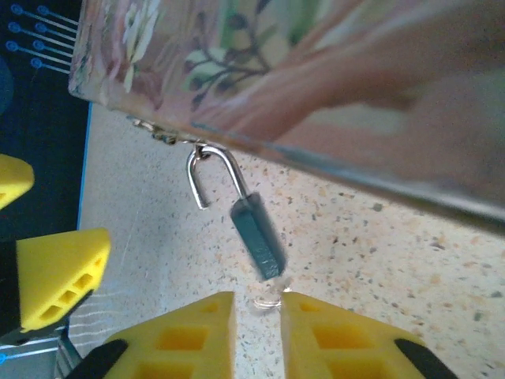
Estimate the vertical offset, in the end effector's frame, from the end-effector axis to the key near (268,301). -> It's 46 mm down in the gripper's frame.
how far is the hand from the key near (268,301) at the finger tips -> 67 mm away.
